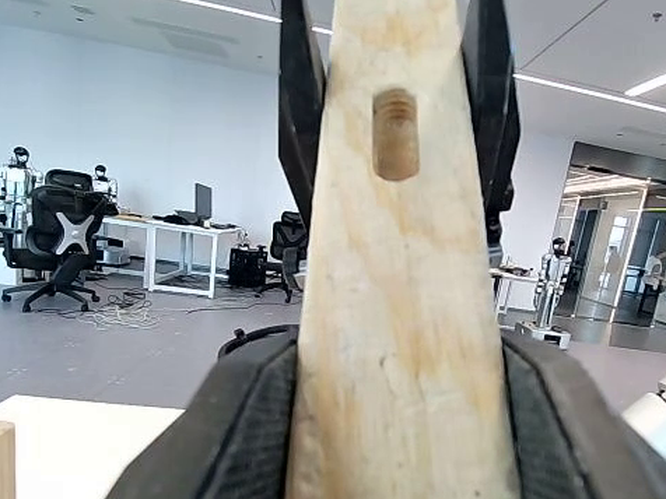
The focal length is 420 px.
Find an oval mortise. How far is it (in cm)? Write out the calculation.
Pixel: (396, 143)
Endpoints: (374, 135), (417, 134)
Apparent size = sqrt((417 - 374)^2 + (135 - 134)^2) = 43 px
Actual size: about 1.1 cm
Depth = focal length * actual size / apparent size = 420 * 1.1 / 43 = 10.7 cm
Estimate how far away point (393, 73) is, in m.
0.107
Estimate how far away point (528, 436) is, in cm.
7.0
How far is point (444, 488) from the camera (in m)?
0.071
